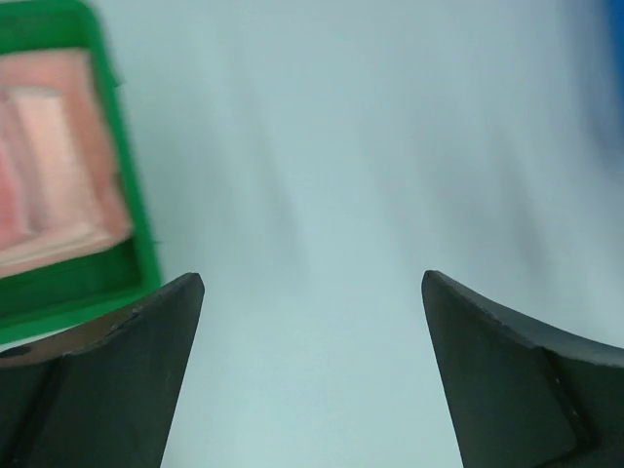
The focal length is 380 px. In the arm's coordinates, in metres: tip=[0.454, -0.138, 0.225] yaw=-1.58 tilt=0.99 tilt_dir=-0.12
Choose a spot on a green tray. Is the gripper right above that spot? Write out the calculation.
Green tray: at (136, 234)
Going straight down, the gripper lands at: (275, 271)
Offset right in the image ≈ -0.111 m
Offset up in the image ≈ 0.029 m
Image right, in the arm's axes = (cos(yaw), sin(yaw)) = (cos(-1.58), sin(-1.58)) = (-0.009, -1.000)
Image up, in the arm's axes = (-sin(yaw), cos(yaw)) = (1.000, -0.009)
Move = offset right × image right + offset up × image up = -0.111 × (-0.009, -1.000) + 0.029 × (1.000, -0.009) = (0.030, 0.111) m
Goal = tip + move = (0.454, -0.138) + (0.030, 0.111) = (0.484, -0.027) m
Length of the move = √(0.030² + 0.111²) = 0.115 m
Lined up (within 0.02 m)? 0.115 ≥ 0.02, so no
